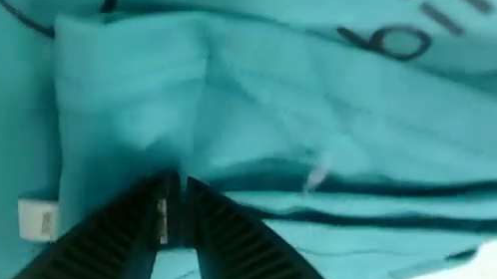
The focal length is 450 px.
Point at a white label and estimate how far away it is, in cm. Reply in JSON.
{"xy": [37, 214], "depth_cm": 12.7}
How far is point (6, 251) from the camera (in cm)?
13.7
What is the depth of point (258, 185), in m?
0.139
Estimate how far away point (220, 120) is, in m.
0.126
